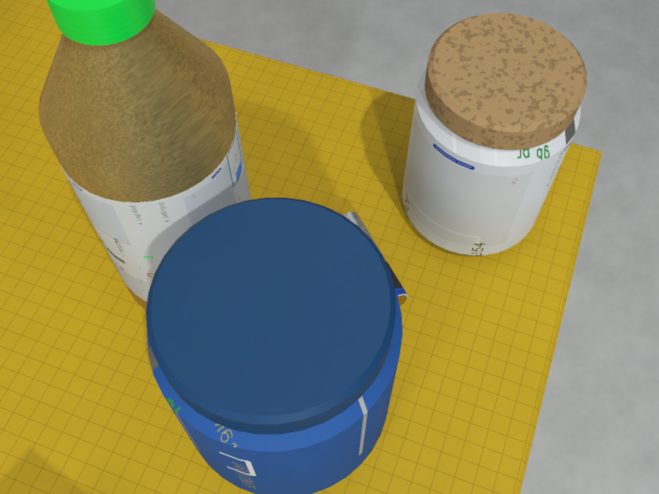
Prompt: Can you tell if the jar at (490, 131) is closer to the camera than the bottle at (140, 128)? (Y/N)
Response: N.

Prompt: How far from the bottle at (140, 128) is the jar at (490, 131)? [centimetres]
Response: 12.8 centimetres.

Prompt: What is the depth value of pixel (78, 78)? [centimetres]
Response: 22.7 centimetres.

Prompt: Say the depth of pixel (107, 5). [centimetres]
Response: 20.5 centimetres.

